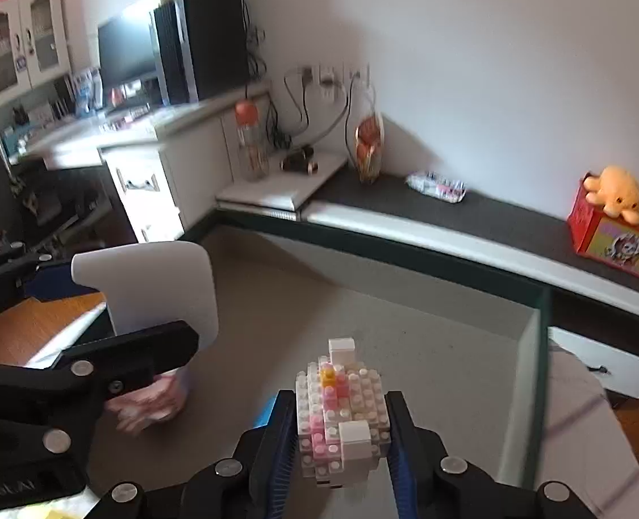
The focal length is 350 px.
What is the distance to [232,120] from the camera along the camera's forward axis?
1054mm

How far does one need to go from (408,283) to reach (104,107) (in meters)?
1.983

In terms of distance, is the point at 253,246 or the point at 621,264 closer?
the point at 253,246

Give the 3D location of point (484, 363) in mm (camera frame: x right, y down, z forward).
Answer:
(118, 71, 221)

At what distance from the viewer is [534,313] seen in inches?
8.29

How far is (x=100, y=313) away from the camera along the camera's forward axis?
0.701 ft

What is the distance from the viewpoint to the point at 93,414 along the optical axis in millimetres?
73

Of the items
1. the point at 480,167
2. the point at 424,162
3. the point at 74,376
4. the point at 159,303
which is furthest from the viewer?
the point at 424,162

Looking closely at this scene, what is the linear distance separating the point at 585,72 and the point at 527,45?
18.8 cm

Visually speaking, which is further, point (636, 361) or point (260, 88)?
point (260, 88)

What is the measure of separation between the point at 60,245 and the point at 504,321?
1983 millimetres

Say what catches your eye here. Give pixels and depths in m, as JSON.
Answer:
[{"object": "white-and-pink brick model", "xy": [338, 420], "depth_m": 0.090}]

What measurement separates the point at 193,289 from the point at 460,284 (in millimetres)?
182

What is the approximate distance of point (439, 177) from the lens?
1.133 m

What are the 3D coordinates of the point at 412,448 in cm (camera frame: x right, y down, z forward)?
(2.3, 4.6, 7.5)

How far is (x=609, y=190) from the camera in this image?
0.700 metres

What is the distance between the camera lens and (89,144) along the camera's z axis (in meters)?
0.953

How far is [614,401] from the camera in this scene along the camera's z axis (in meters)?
0.802
